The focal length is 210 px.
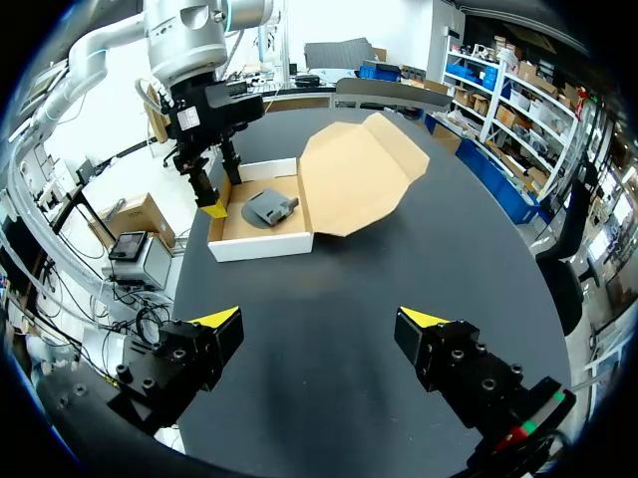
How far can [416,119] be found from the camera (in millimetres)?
2024

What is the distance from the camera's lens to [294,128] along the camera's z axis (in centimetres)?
58.8

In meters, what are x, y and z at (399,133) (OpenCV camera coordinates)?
(0.116, -0.158, 0.270)

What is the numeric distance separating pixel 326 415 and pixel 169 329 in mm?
194

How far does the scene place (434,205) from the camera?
14.71 inches

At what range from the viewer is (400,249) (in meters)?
0.304

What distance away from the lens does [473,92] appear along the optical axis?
5.836ft

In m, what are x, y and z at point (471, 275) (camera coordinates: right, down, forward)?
(0.243, 0.058, 0.274)

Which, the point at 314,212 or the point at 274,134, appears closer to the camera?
the point at 314,212

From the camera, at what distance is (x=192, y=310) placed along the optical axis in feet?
0.763

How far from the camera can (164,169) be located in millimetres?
1877

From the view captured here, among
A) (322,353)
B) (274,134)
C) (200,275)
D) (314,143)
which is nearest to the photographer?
(322,353)

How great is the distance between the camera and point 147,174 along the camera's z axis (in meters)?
1.857

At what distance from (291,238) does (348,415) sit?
0.739ft

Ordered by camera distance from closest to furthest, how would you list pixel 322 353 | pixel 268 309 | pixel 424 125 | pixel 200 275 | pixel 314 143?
pixel 322 353
pixel 268 309
pixel 200 275
pixel 314 143
pixel 424 125

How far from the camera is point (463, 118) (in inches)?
88.21

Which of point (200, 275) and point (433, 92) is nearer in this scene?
point (200, 275)

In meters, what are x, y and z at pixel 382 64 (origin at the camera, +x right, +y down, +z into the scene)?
(0.633, -1.825, 1.542)

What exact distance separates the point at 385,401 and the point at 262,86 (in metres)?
1.824

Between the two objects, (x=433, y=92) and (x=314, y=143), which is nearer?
(x=314, y=143)

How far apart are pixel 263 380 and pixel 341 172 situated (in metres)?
0.296

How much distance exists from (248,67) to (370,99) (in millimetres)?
1709

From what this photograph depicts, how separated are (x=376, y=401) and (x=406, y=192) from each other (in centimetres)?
36.8
